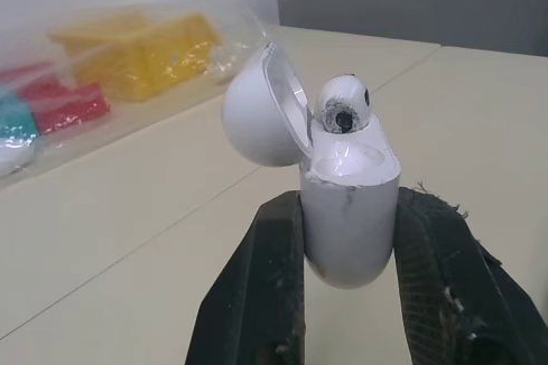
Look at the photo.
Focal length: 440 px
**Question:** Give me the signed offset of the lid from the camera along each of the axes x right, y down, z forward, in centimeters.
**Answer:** (-0.9, -0.9, 7.9)

